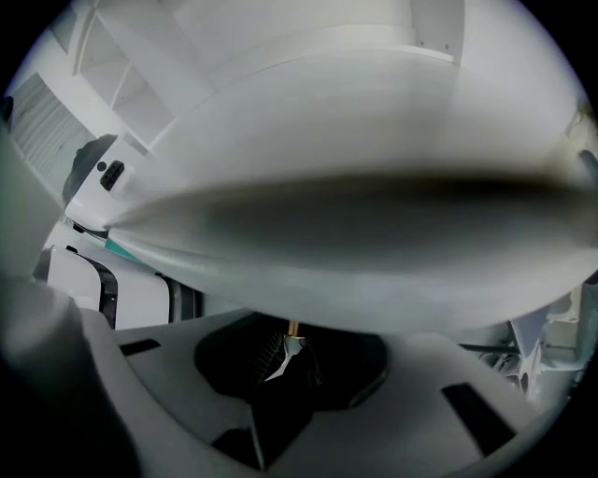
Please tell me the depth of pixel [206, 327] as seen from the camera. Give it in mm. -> 64
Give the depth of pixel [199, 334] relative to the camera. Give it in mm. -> 58
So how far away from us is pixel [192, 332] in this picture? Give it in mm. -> 57
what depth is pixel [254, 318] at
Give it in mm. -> 79
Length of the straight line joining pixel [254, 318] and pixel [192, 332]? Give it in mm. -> 37
